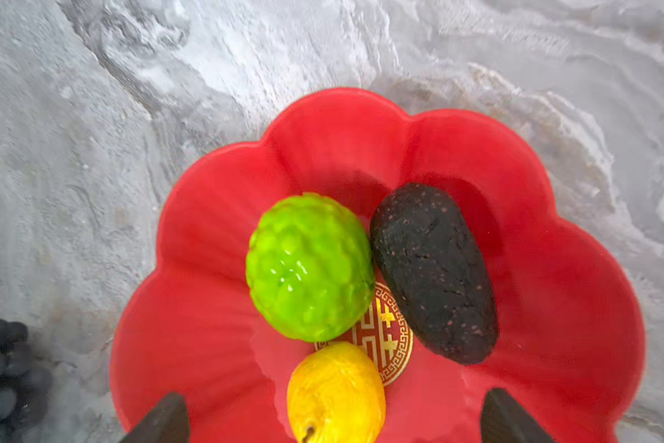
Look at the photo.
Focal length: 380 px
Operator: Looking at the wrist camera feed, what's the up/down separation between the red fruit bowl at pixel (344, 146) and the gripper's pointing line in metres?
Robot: up: 0.007
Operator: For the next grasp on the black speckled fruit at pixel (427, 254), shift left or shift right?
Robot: right
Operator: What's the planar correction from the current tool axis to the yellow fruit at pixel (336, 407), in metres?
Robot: right: 0.004; down: 0.075
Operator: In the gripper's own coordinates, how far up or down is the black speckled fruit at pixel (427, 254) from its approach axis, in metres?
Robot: down: 0.020
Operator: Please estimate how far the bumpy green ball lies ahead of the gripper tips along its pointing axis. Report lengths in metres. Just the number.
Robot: 0.080
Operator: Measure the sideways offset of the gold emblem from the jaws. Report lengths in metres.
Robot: right: 0.032
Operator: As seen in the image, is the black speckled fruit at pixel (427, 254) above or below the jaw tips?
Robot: above
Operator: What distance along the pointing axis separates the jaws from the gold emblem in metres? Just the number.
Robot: 0.106
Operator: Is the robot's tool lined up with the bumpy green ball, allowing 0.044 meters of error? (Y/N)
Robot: Y
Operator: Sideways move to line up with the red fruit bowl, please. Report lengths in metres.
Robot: right: 0.010
